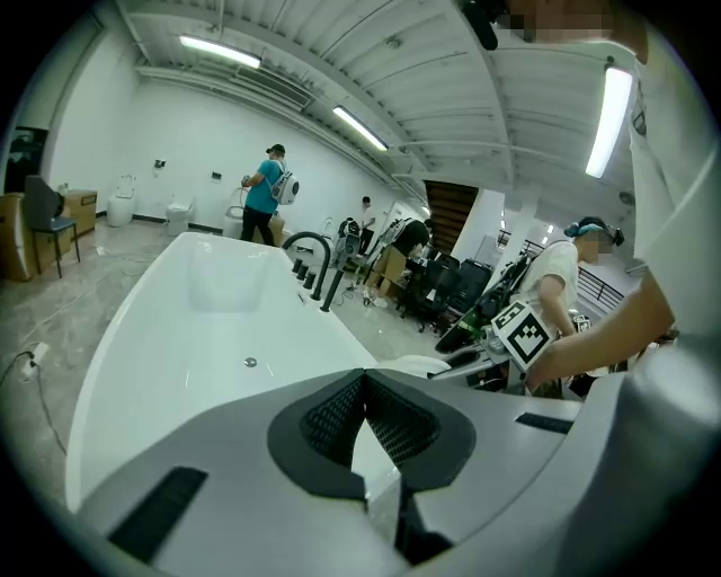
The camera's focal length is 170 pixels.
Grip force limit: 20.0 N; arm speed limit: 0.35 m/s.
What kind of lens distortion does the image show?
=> Strong fisheye distortion with dark corners.
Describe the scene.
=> A wide indoor room with white walls and a pale ceiling is seen from above a gripper's dark jaws. A glossy white bathtub with a black faucet sits in front, with toilets, boxes and chairs further back. Several people are around the room, some wearing backpacks.
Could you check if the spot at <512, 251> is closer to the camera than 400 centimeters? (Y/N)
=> Y.
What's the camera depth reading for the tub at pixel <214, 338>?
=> 77 centimeters.
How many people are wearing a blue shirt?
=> One person is wearing a blue shirt.
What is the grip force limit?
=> The grip force limit is 20.0 N.
